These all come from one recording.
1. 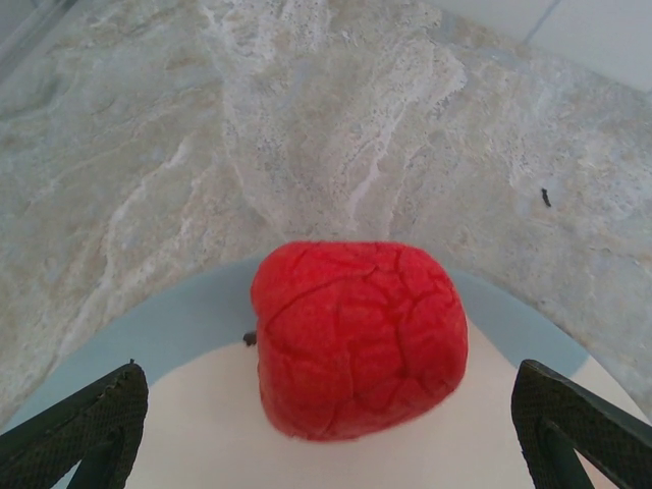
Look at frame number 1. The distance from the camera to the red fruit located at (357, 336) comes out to 9.4 cm.
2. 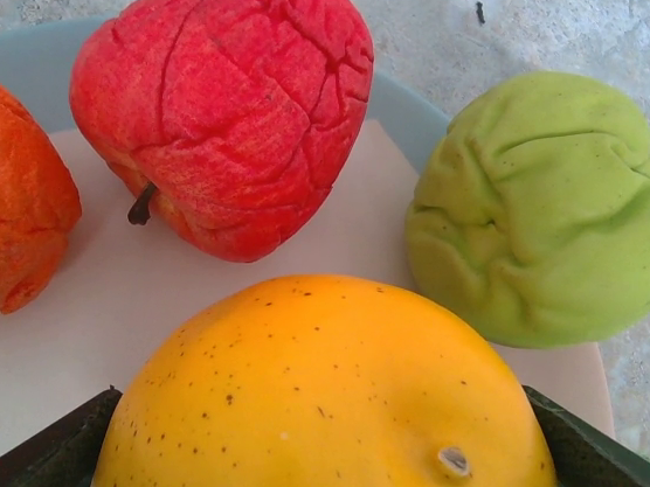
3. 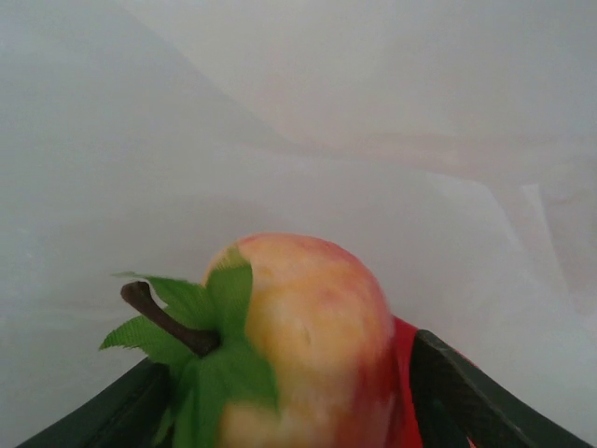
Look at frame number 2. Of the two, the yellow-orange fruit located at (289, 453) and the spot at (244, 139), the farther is the spot at (244, 139).
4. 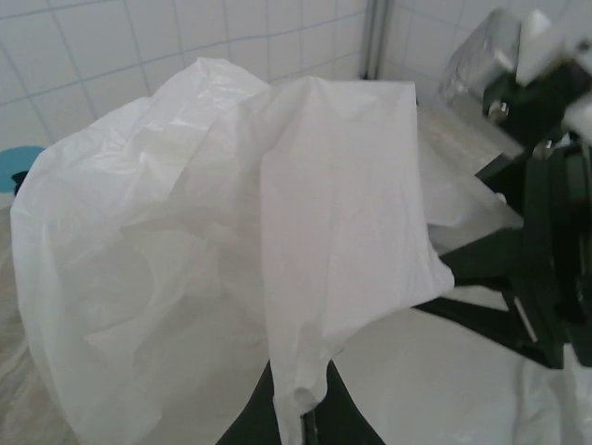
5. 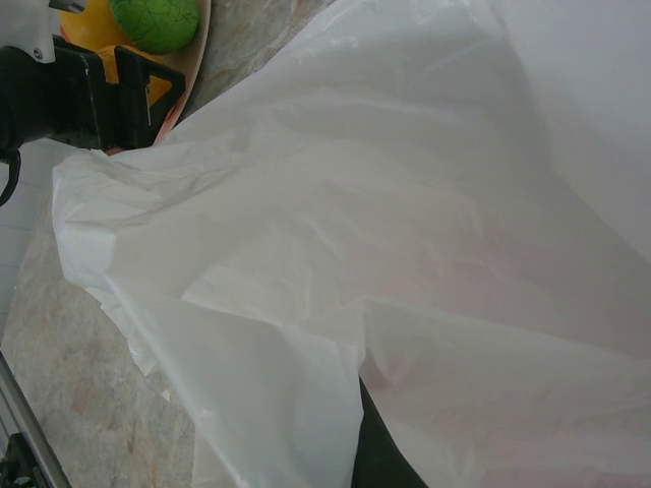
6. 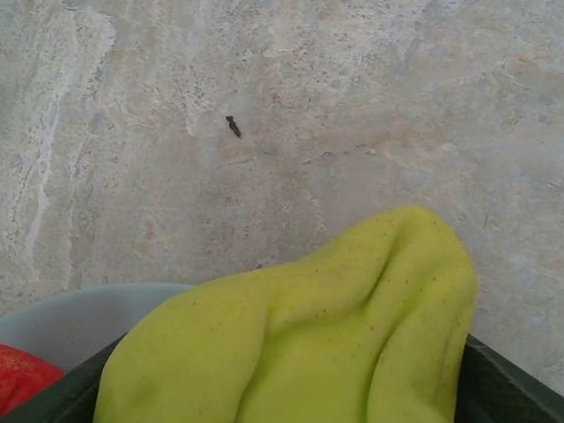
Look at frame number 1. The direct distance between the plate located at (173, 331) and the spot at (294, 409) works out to 7.1 cm.
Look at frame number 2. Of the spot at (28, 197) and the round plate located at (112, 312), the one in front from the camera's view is the spot at (28, 197).
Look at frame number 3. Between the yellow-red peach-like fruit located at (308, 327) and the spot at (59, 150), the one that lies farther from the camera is the spot at (59, 150).
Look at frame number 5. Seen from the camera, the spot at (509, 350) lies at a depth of 16.9 cm.
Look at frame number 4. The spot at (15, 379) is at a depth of 30.5 cm.
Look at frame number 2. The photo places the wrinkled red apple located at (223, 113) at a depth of 7.8 cm.
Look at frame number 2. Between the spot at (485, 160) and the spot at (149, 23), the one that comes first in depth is the spot at (149, 23).
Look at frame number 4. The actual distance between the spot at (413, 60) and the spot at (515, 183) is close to 58.2 cm.
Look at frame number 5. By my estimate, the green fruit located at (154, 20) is 31.7 cm from the camera.
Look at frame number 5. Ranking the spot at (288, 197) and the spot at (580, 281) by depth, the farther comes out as the spot at (288, 197).
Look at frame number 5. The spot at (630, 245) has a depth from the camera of 15.4 cm.
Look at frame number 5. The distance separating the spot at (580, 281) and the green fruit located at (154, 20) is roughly 34.9 cm.
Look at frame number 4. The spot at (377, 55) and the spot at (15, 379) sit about 73.7 cm from each other.
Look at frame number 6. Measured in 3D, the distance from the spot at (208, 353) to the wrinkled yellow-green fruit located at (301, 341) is 1.6 cm.
